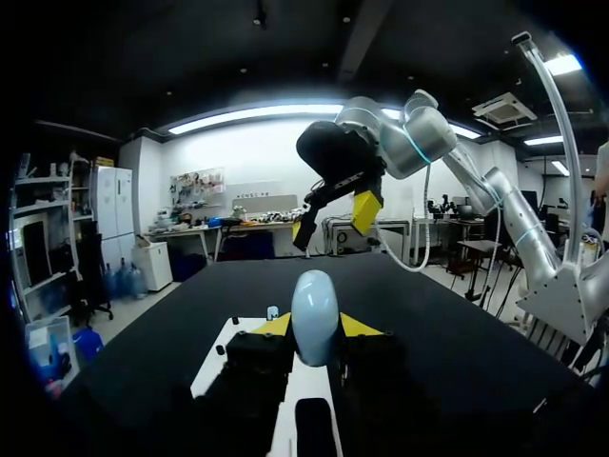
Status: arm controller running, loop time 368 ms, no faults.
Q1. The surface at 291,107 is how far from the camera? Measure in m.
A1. about 2.43 metres

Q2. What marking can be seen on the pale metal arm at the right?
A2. It has light blue bands around it.

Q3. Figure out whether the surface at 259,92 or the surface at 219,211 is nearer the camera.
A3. the surface at 259,92

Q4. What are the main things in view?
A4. There is a robot arm with a dark and yellow gripper, a pale rounded object held in another gripper, a large black table, shelves, white cabinets and workbenches.

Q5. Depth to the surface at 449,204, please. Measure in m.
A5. about 2.81 metres

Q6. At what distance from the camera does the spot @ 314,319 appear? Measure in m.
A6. about 0.08 metres

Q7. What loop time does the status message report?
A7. 368 ms

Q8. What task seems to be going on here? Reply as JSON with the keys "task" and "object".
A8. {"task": "holding an object in a gripper above a table", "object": "smooth, pale, rounded object"}

